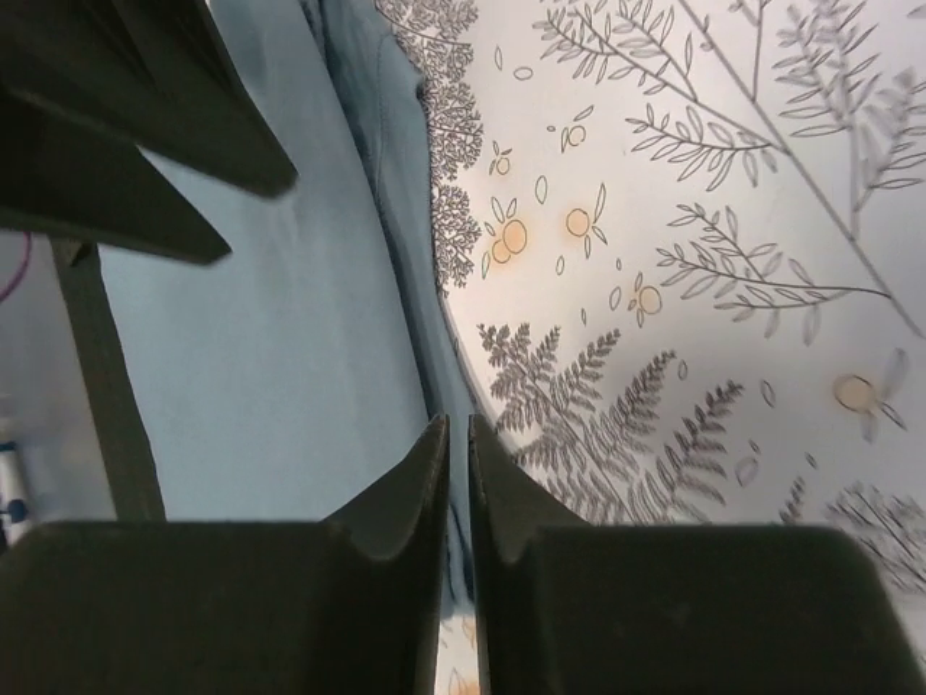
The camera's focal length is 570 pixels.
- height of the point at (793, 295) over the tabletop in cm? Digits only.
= 0.0
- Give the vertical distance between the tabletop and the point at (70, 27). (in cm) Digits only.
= 11.6
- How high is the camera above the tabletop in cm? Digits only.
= 16.3
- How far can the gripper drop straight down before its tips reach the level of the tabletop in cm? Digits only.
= 5.2
